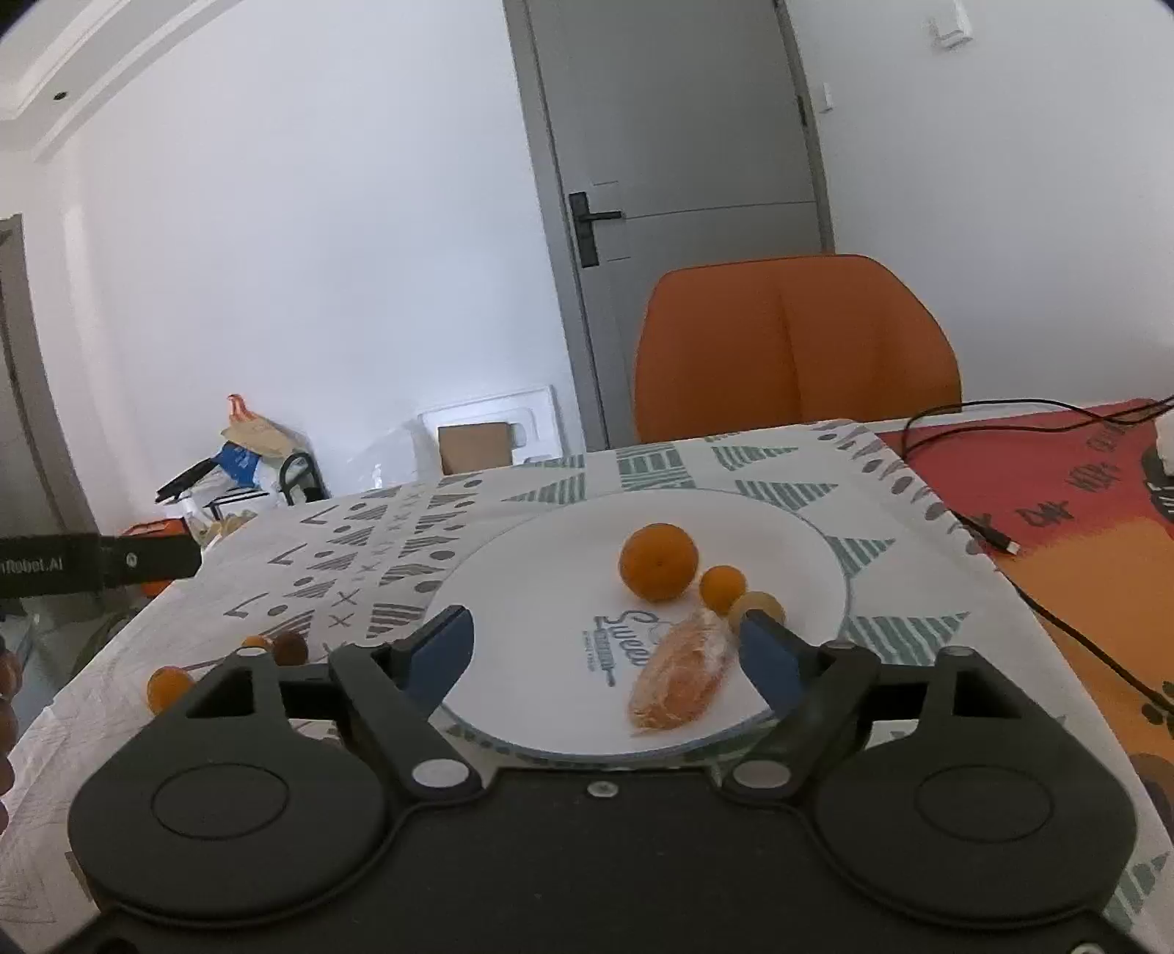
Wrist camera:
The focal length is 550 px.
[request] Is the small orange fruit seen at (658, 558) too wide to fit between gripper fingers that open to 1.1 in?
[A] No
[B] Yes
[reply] B
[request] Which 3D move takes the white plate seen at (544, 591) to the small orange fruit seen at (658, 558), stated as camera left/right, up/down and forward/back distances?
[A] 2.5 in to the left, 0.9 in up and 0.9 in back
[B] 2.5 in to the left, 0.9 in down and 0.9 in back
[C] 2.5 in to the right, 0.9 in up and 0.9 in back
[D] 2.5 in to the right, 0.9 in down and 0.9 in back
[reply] C
